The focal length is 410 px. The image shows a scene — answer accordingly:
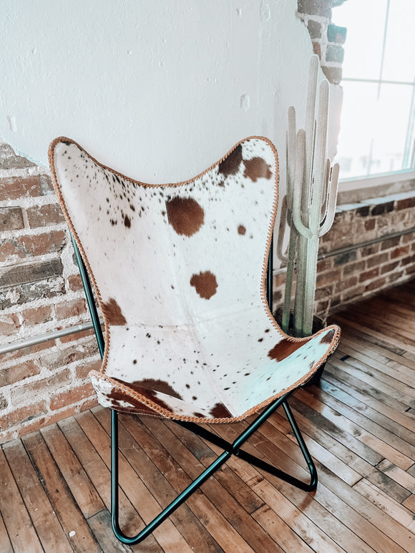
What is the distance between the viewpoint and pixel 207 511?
1.25m

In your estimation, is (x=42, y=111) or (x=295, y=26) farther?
(x=295, y=26)

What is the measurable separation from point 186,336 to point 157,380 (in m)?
0.22

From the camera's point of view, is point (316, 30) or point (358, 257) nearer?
point (316, 30)

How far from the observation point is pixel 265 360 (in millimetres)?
1280

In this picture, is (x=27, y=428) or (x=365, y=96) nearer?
(x=27, y=428)

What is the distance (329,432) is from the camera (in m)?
1.56

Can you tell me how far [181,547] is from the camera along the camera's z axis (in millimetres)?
1149

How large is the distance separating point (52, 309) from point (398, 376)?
152cm

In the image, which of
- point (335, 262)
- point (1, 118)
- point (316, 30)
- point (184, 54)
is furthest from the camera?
point (335, 262)

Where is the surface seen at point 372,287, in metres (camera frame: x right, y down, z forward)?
(1.08, 0.07, 2.70)

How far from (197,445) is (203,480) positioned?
18.1 inches

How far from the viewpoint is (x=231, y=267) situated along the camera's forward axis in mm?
1447

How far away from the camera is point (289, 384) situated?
998mm

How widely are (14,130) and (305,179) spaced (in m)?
1.07

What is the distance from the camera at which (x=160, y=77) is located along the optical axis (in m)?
1.44

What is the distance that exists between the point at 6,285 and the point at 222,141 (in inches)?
38.1

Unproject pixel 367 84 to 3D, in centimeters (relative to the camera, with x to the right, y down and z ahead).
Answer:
(92, -110, 237)

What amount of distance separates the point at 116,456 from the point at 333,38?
1933 millimetres

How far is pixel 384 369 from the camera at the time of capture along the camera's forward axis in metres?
1.93

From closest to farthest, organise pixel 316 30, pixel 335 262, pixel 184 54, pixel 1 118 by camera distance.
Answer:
pixel 1 118 → pixel 184 54 → pixel 316 30 → pixel 335 262

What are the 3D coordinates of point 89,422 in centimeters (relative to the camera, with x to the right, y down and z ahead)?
(-47, 58, 163)

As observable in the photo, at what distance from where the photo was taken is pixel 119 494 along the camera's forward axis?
1.32 m
